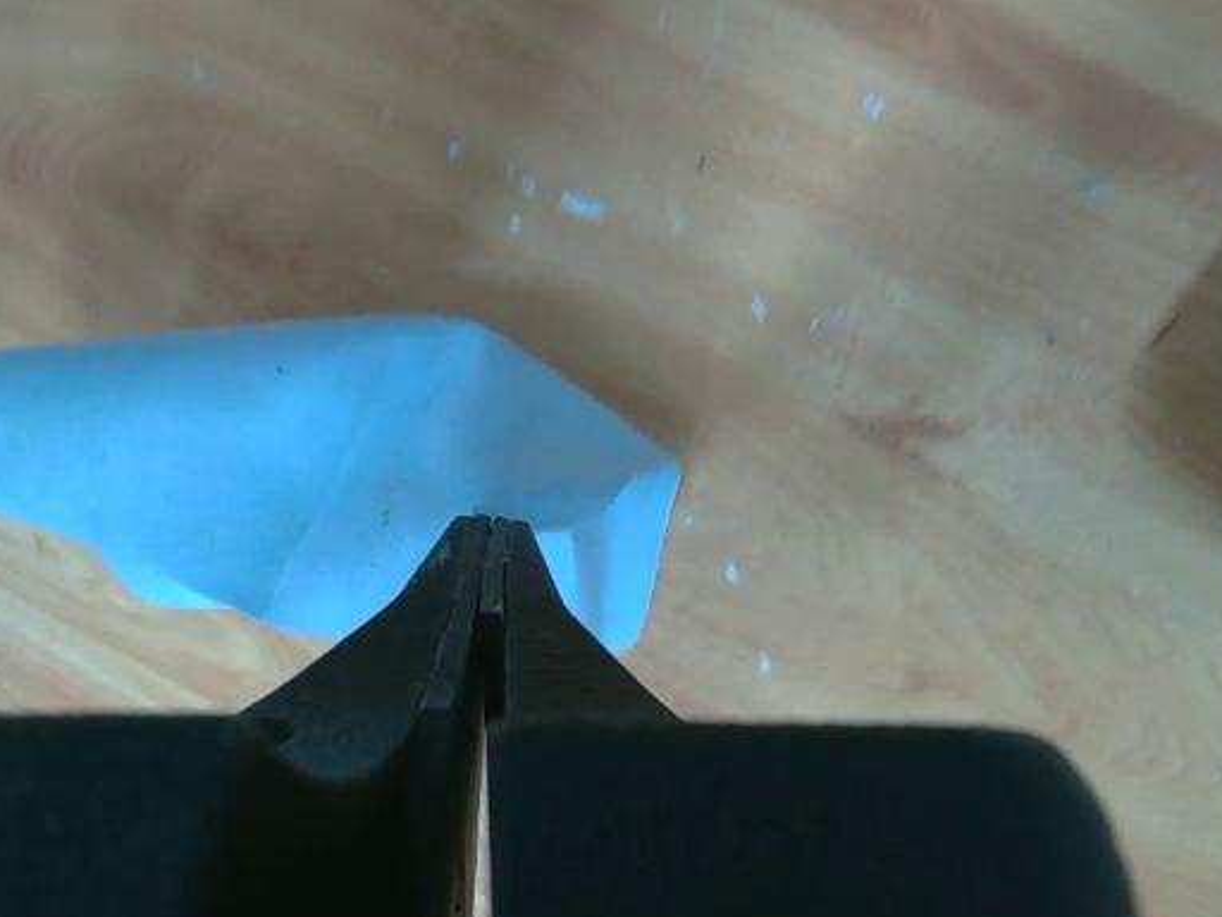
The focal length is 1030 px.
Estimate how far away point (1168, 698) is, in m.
0.197
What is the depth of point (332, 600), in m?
0.167
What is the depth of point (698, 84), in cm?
18.3
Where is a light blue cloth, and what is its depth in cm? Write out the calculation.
Location: (263, 454)
Opposite edges: (267, 621), (280, 323)
Span in pixels = √((280 - 267)² + (621 - 323)²) = 298 px
Actual span ≈ 5.0 cm
Distance from the camera = focal length × actual span / span in pixels = 1030 × 5.0 / 298 = 17.3 cm
